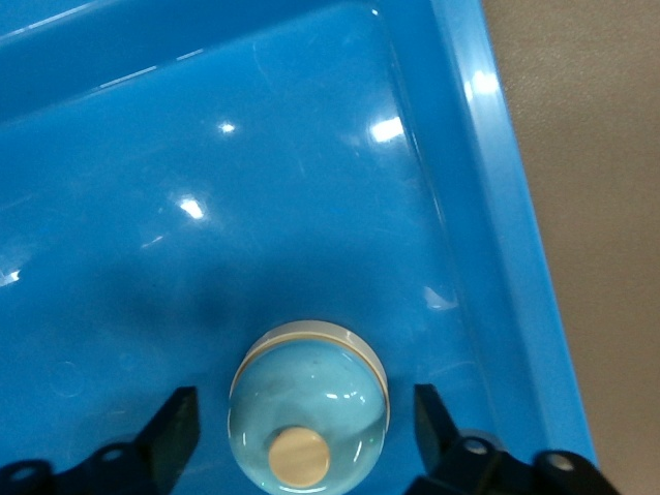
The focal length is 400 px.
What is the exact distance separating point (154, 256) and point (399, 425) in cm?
12.5

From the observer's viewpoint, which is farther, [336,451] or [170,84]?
[170,84]

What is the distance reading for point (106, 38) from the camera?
136mm

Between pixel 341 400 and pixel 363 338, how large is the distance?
1.34 inches

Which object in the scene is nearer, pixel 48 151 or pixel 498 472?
pixel 498 472

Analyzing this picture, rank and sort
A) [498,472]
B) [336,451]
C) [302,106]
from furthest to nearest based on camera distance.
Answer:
1. [302,106]
2. [336,451]
3. [498,472]

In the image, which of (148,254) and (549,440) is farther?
(148,254)

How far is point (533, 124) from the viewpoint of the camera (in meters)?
0.15

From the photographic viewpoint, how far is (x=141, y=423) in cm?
17.6

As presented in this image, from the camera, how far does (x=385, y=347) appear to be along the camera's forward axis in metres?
0.17

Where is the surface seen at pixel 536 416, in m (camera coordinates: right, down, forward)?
(0.073, 0.060, 0.139)

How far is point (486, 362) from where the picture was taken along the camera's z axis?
15.7cm

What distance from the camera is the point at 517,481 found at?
9.9 centimetres

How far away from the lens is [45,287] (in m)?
0.17

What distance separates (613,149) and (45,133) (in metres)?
0.23

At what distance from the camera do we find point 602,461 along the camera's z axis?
169 millimetres

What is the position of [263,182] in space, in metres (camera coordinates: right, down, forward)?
(-0.026, -0.026, 0.158)

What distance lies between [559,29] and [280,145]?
4.46 inches

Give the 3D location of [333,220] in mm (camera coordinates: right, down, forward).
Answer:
(1, -11, 159)

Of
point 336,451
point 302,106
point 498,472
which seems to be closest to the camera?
point 498,472

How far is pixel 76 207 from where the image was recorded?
0.16m

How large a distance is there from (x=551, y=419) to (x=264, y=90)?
0.517ft
